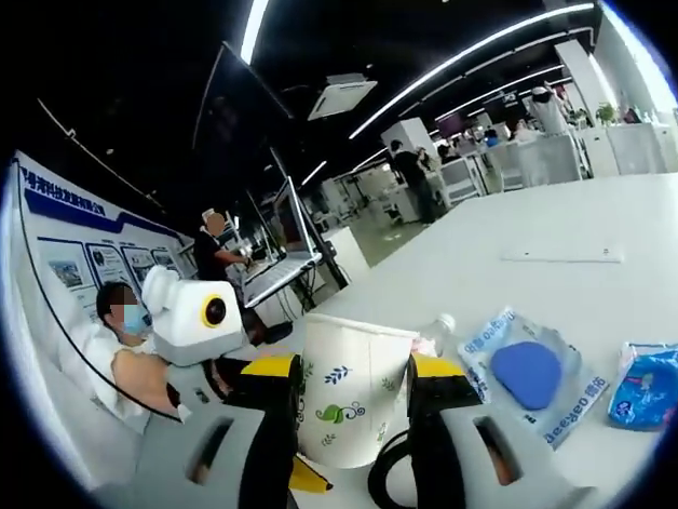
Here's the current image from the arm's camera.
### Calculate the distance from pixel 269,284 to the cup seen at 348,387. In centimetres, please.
About 59.6 centimetres apart.

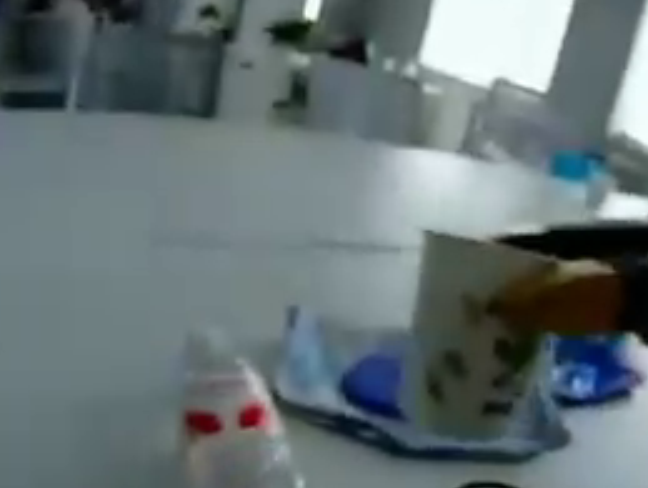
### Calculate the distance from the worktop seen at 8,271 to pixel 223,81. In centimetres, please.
About 124.2 centimetres apart.

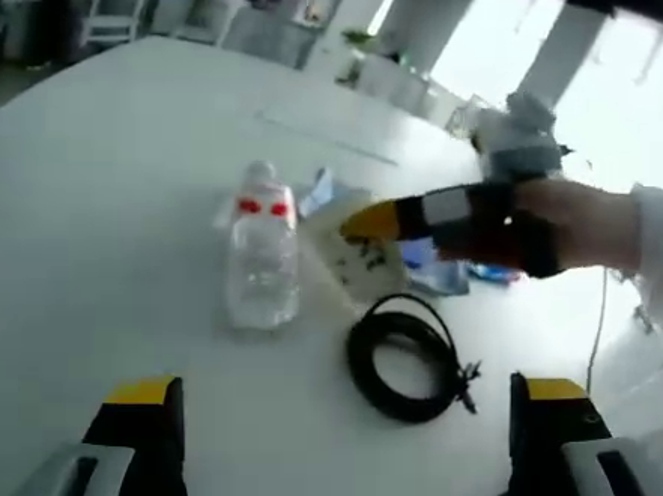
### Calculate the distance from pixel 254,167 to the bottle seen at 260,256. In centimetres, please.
About 12.5 centimetres apart.

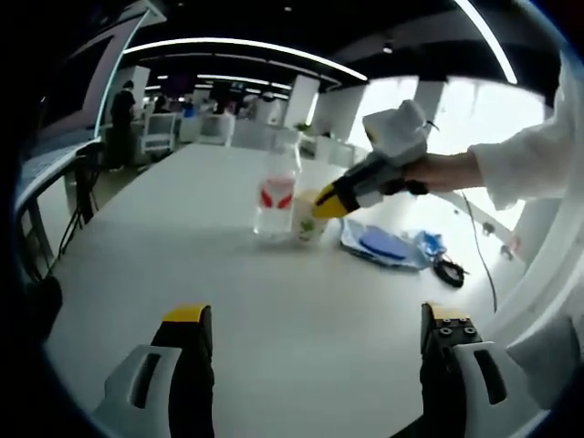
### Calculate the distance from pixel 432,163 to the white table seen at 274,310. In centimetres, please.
About 26.5 centimetres apart.

